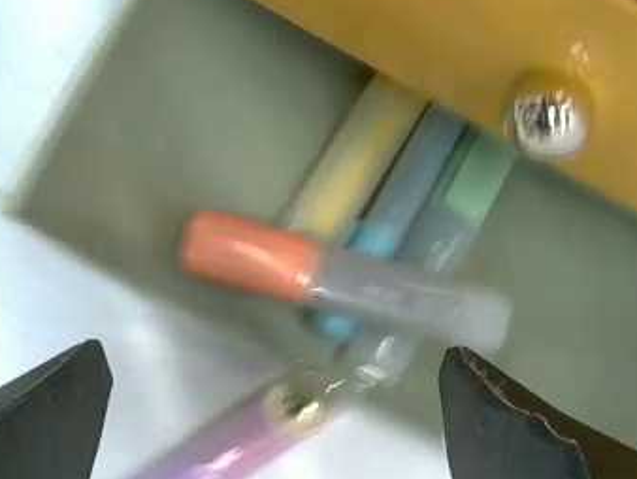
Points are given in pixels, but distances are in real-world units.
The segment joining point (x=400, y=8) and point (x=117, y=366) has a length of 17.3 centimetres.
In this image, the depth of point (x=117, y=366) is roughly 28.2 centimetres.
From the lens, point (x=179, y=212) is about 25.4 centimetres away.
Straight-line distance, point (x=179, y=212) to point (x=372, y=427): 12.4 centimetres.
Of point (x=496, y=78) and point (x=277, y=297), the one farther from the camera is point (x=277, y=297).
